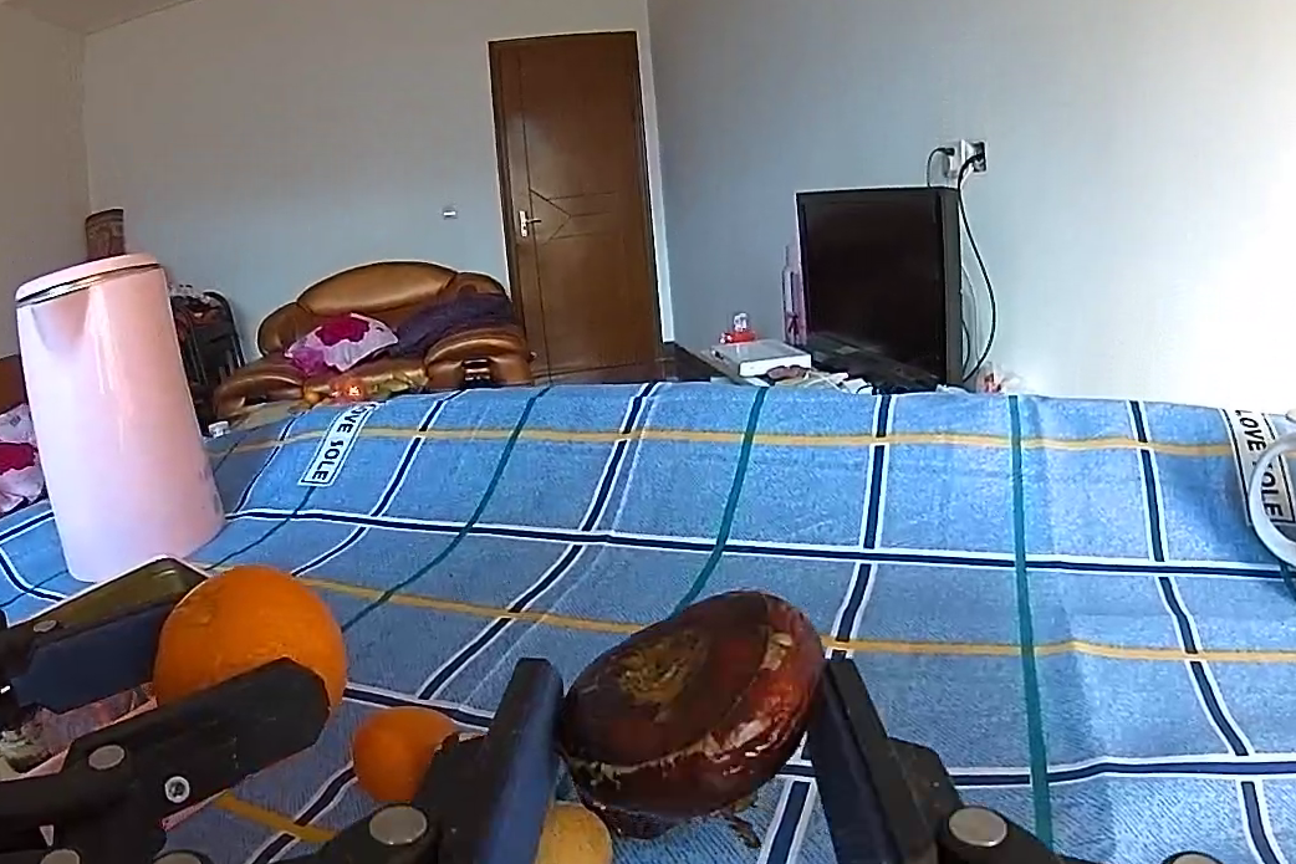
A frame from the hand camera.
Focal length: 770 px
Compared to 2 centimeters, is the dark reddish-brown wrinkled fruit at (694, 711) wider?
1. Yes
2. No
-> 1
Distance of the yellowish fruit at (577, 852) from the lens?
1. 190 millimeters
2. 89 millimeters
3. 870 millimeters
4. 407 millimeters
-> 1
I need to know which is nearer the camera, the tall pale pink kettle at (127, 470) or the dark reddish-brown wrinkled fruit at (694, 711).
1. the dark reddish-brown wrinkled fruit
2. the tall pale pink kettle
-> 1
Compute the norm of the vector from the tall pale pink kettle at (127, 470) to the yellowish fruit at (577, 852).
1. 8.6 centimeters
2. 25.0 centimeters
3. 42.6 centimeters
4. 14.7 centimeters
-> 3
